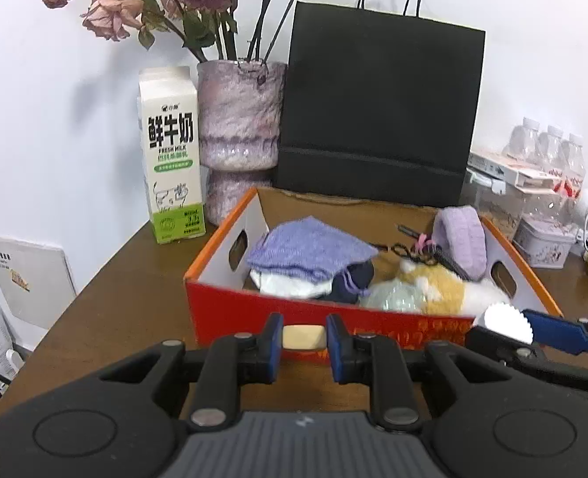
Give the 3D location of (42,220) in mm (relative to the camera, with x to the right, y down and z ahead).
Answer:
(-624, -46, 638)

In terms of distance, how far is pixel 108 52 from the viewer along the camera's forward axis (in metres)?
0.462

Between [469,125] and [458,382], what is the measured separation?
0.389m

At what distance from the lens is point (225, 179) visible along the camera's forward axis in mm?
442

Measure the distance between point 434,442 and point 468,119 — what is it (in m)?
0.412

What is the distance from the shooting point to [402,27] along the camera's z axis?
332 millimetres

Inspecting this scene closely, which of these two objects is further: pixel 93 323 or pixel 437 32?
pixel 437 32

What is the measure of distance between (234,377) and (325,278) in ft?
0.634

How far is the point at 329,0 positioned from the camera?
40.7cm

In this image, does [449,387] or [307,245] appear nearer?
[449,387]

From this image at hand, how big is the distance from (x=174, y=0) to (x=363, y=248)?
1.289 ft

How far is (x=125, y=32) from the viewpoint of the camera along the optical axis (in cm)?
28.4

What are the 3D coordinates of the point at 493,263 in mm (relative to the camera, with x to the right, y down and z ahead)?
(247, 30, 354)

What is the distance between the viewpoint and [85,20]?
0.239 meters

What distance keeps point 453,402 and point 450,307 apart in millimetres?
230

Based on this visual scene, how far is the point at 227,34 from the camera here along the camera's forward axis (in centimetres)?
33.7

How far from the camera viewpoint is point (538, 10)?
0.345 meters

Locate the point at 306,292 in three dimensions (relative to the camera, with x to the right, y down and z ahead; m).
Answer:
(0.010, 0.043, 0.261)

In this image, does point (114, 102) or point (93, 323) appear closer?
point (93, 323)

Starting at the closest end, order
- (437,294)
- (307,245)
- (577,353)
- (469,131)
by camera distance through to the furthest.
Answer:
1. (577,353)
2. (437,294)
3. (307,245)
4. (469,131)

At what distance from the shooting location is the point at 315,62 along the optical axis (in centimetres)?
36.7

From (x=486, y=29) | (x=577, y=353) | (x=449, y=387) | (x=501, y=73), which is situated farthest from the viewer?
(x=501, y=73)

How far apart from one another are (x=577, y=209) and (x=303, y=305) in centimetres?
59.7
